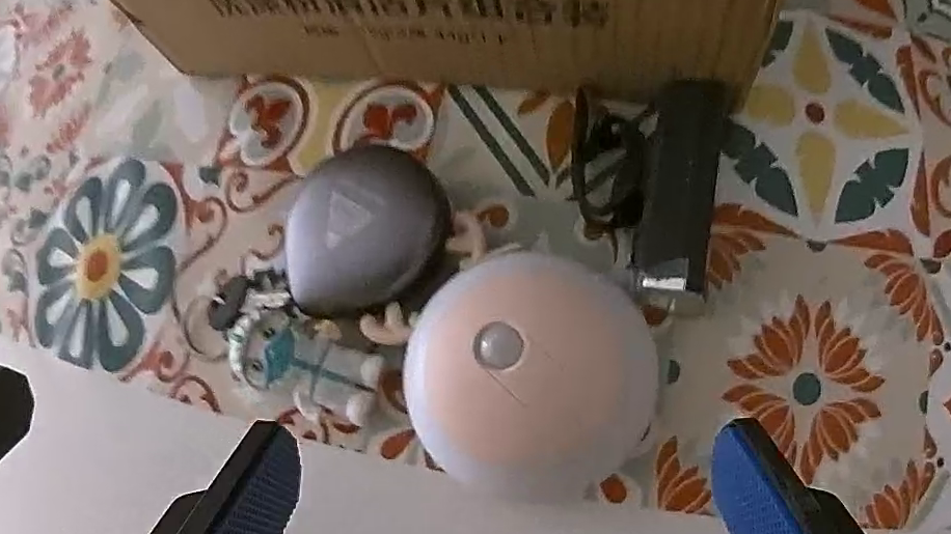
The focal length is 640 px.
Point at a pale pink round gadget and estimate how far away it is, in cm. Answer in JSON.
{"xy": [533, 363], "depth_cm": 16.3}
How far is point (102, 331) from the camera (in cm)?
22.3
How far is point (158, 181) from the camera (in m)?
0.240
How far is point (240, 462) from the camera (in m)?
0.095
